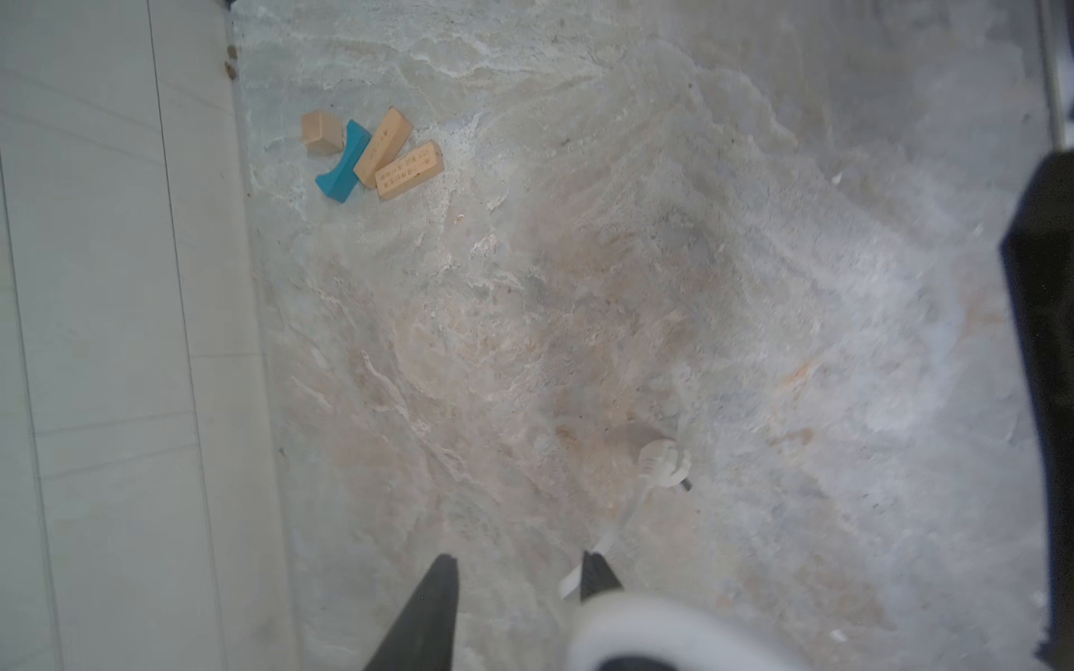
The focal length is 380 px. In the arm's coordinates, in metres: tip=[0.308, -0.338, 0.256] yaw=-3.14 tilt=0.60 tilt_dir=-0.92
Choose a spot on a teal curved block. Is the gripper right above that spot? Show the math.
Teal curved block: at (337, 183)
Where the gripper would land: (633, 412)
Error right in the picture ≈ -0.301 m
Error up in the picture ≈ 0.219 m
Picture right, in the arm's axes = (cos(yaw), sin(yaw)) = (cos(-3.14), sin(-3.14)) = (-1.000, -0.002)
Picture up, in the arm's axes = (-sin(yaw), cos(yaw)) = (0.002, -1.000)
Move = error right × picture right + error up × picture up = -0.301 × (-1.000, -0.002) + 0.219 × (0.002, -1.000) = (0.301, -0.218) m
Target = tip + move = (0.308, -0.338) + (0.301, -0.218) = (0.609, -0.556) m
Distance to move = √(0.301² + (-0.218)²) = 0.372 m
Lined up (within 0.02 m)? 0.372 ≥ 0.02, so no
